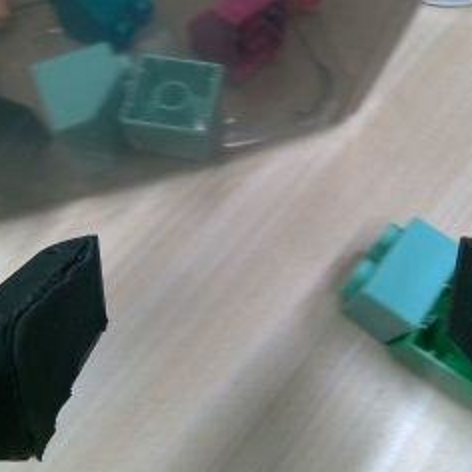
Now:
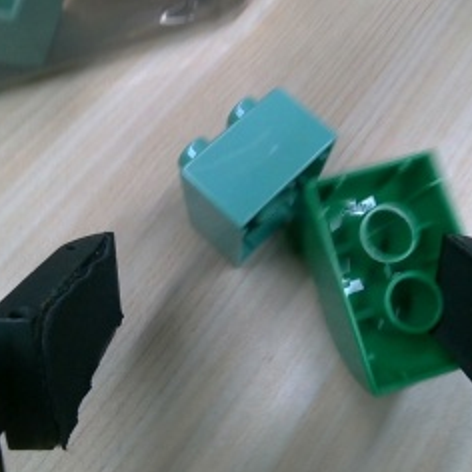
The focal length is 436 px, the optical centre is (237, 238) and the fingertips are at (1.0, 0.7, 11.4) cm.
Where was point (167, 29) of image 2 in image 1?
[297, 131]
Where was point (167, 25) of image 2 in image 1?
[297, 129]
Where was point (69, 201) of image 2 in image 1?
[225, 264]
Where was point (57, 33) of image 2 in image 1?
[220, 137]
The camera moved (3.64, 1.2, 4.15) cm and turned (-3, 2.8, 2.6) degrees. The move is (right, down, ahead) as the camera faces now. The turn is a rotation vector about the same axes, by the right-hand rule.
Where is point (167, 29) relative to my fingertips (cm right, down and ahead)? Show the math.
Same point in image 1: (297, 131)
Lens distortion: small
Without the rotation = (297, 131) rotated by (3, -2.8, -2.6) degrees = (271, 105)
Disparity in x = 271 - 167 = 104 px
Pixels from centre = 271 - 237 = 34 px
Depth = (focal length * move right - pixels from centre * move ahead) / disparity = (436 * 3.64 - 34 * 4.15) / 104 = (1587.04 - 141.1) / 104 = 1445.94 / 104 = 13.9 cm
Right of the camera = (x - centre x) * depth / focal length = (167 - 237) * 13.9 / 436 = -2.2 cm
Down from the camera = (y - centre y) * depth / focal length = (29 - 238) * 13.9 / 436 = -6.7 cm
Offset = (right, down, depth) - fingertips = (-2.2, -6.7, 13.9) - (1.0, 0.7, 11.4) = (-3.2, -7.4, 2.5) cm
Would the fingertips close on that exact spot? no
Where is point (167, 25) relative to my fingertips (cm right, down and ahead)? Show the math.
Same point in image 1: (297, 129)
Lens distortion: small
Without the rotation = (297, 129) rotated by (3, -2.8, -2.6) degrees = (271, 103)
Disparity in x = 271 - 167 = 104 px
Pixels from centre = 271 - 237 = 34 px
Depth = (focal length * move right - pixels from centre * move ahead) / disparity = (436 * 3.64 - 34 * 4.15) / 104 = (1587.04 - 141.1) / 104 = 1445.94 / 104 = 13.9 cm
Right of the camera = (x - centre x) * depth / focal length = (167 - 237) * 13.9 / 436 = -2.2 cm
Down from the camera = (y - centre y) * depth / focal length = (25 - 238) * 13.9 / 436 = -6.8 cm
Offset = (right, down, depth) - fingertips = (-2.2, -6.8, 13.9) - (1.0, 0.7, 11.4) = (-3.2, -7.5, 2.5) cm
Would the fingertips close on that exact spot? no
